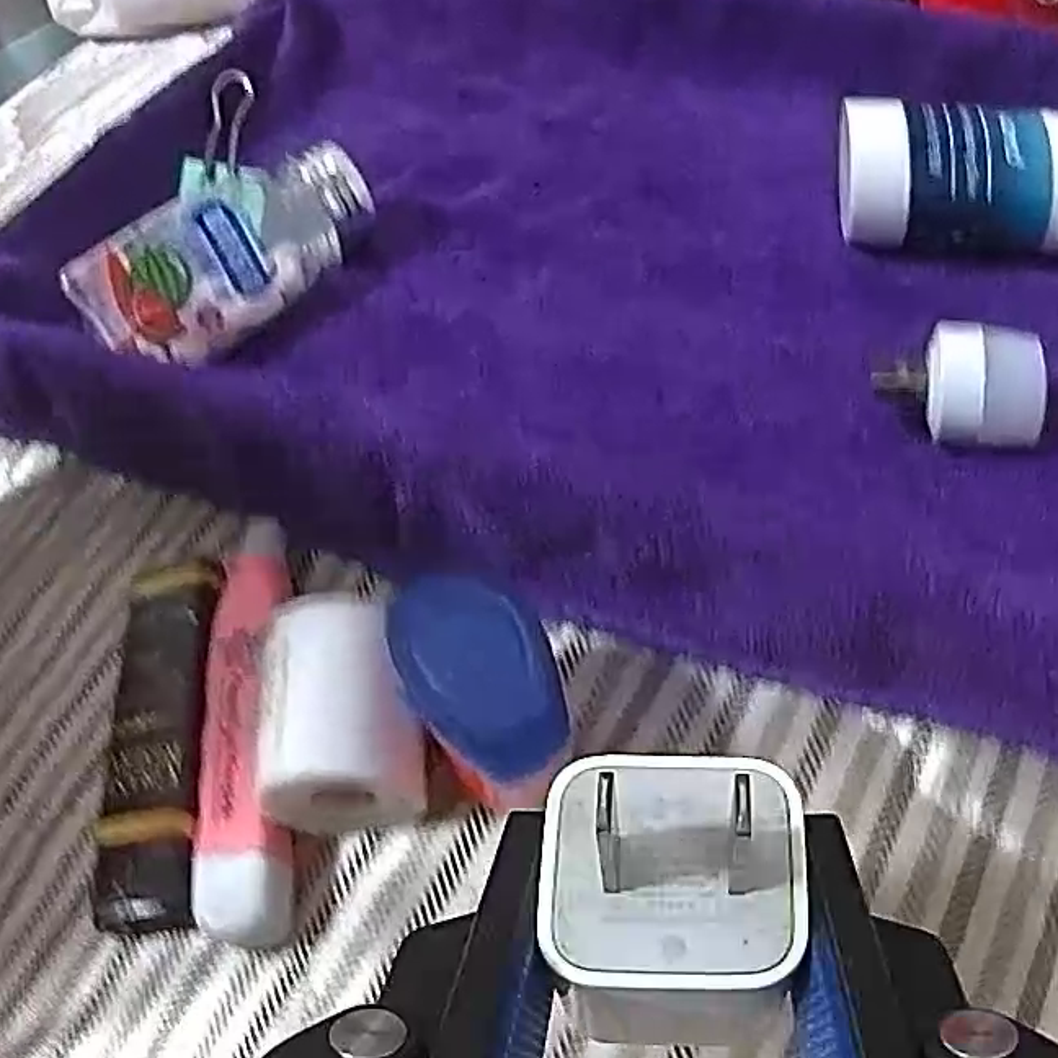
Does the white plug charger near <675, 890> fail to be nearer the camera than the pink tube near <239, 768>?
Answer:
no
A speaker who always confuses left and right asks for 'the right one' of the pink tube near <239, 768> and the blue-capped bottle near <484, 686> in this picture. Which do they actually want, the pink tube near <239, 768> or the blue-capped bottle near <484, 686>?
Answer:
the pink tube
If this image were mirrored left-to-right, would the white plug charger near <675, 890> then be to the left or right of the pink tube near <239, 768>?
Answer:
left
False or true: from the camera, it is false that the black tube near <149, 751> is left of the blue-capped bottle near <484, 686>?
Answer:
false
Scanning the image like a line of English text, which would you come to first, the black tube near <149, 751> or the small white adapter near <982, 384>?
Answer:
the black tube
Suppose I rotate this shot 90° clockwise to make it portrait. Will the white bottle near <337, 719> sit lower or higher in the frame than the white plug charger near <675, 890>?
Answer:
higher
